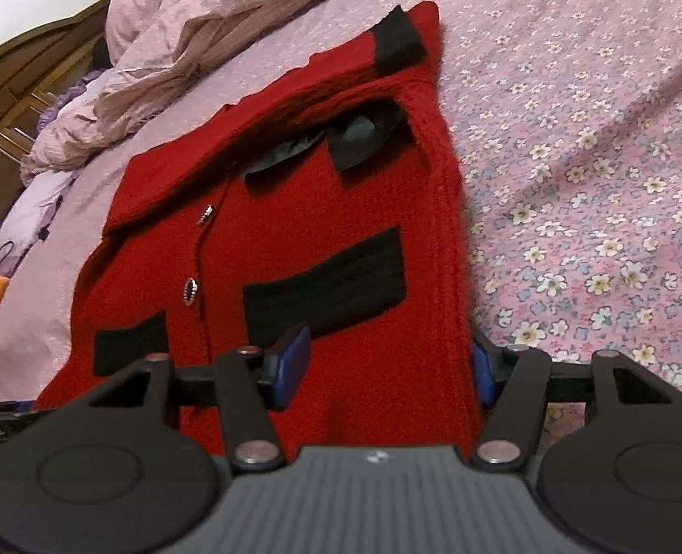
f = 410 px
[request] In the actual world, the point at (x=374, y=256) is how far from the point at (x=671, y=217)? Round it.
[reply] approx. 15 centimeters
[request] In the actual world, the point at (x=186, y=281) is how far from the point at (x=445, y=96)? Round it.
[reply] approx. 24 centimeters
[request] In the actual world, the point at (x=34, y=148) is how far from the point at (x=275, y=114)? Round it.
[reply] approx. 133 centimeters
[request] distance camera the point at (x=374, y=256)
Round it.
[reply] approx. 22 centimeters
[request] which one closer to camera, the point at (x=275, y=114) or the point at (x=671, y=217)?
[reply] the point at (x=671, y=217)
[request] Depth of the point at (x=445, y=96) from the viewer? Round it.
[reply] approx. 27 centimeters
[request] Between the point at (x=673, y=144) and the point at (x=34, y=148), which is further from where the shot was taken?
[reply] the point at (x=34, y=148)
